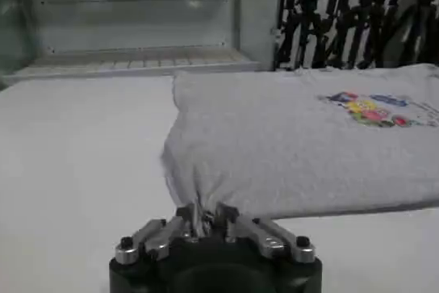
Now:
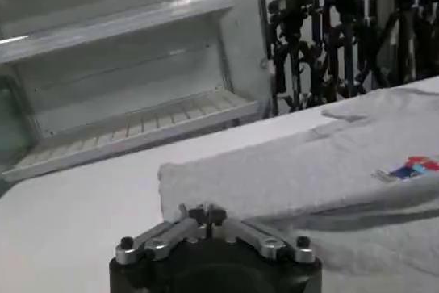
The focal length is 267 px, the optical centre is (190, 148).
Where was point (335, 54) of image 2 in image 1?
[344, 34]
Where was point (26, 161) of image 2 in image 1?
[26, 71]
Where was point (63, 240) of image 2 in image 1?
[63, 124]
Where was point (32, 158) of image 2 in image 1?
[32, 70]
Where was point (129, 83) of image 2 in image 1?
[139, 18]
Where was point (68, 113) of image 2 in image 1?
[73, 34]
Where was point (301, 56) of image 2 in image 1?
[311, 28]
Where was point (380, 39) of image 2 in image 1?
[392, 31]
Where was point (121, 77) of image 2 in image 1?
[132, 10]
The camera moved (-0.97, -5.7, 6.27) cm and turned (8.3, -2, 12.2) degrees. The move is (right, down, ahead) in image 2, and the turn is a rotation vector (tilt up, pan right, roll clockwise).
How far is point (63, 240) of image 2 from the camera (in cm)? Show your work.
In image 1: (63, 124)
Lens distortion: small
Without the rotation = (63, 124) rotated by (-8.3, 2, -12.2) degrees = (76, 189)
Disparity in y = 189 − 240 = -51 px
Pixels from centre = 189 − 148 = 41 px
Depth = (focal length × move down − pixels from centre × move ahead) / disparity = (267 × (-5.7) − 41 × 6.27) / (-51) = (-1521.9 − 257.07) / (-51) = -1778.97 / (-51) = 34.9 cm
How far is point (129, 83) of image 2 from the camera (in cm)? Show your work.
In image 1: (139, 18)
Lens distortion: small
Without the rotation = (139, 18) rotated by (-8.3, 2, -12.2) degrees = (130, 75)
Disparity in y = 75 − 83 = -8 px, too small to triangulate
Depth by eye ≈ 121.4 cm
